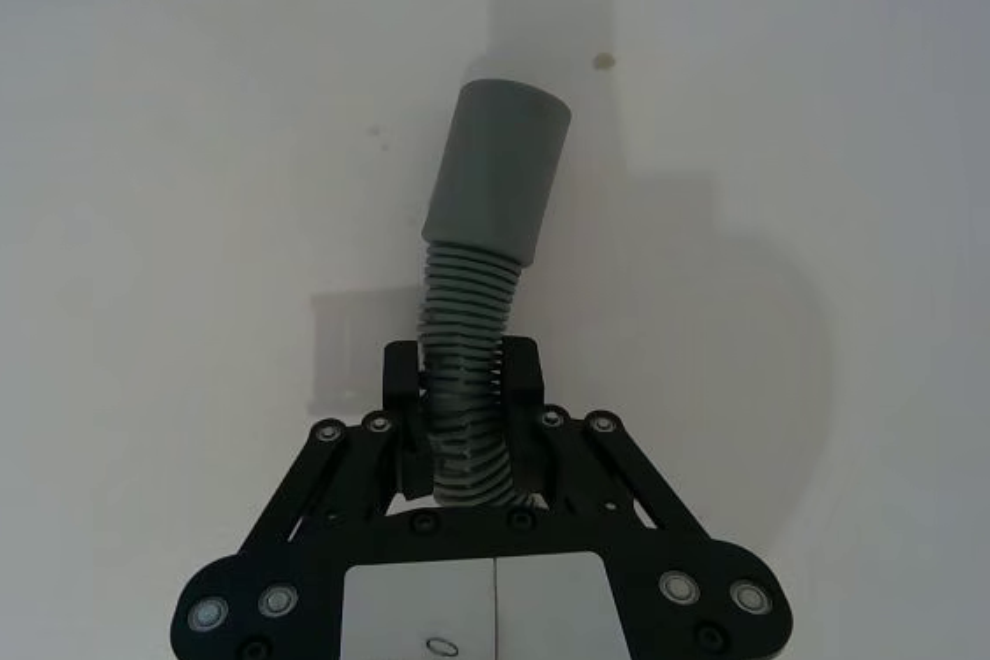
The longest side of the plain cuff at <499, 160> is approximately thirty-nine millimetres.
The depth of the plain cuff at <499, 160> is one hundred fifty-eight millimetres.
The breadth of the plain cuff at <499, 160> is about twenty-seven millimetres.
